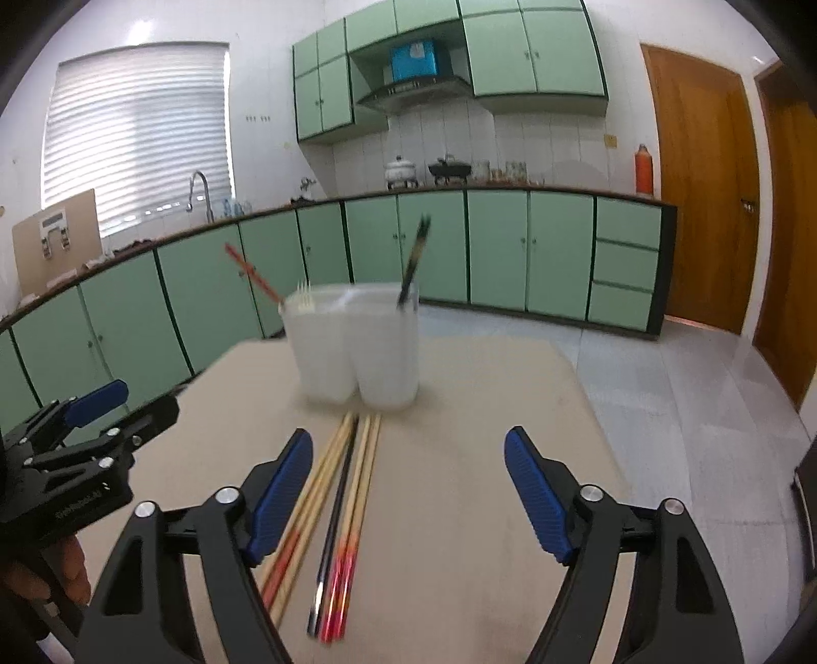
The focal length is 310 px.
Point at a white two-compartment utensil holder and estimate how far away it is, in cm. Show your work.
Pixel: (357, 348)
Endpoints: (292, 350), (418, 344)
Apparent span = sqrt((418 - 292)^2 + (350 - 344)^2) = 126 px
Physical span: about 14.1 cm
Depth = focal length * physical span / apparent span = 310 * 14.1 / 126 = 34.7 cm
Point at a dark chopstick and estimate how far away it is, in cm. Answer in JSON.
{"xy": [415, 258], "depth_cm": 24.4}
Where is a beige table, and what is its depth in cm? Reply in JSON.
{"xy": [459, 408], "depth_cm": 33.9}
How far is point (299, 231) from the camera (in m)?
1.80
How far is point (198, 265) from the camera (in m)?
1.27
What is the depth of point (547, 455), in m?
0.26
